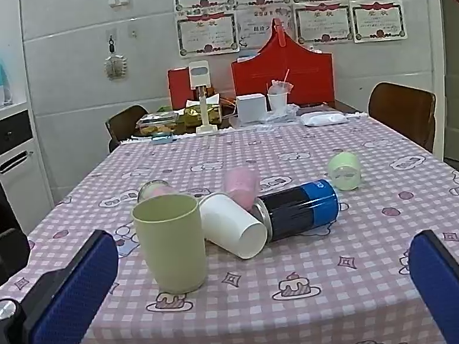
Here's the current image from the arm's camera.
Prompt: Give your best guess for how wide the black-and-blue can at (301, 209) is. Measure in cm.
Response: 6.5 cm

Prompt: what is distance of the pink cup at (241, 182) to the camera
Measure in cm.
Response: 59.7 cm

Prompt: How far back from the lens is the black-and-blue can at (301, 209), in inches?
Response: 19.5 in

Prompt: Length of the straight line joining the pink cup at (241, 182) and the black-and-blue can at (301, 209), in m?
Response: 0.137 m

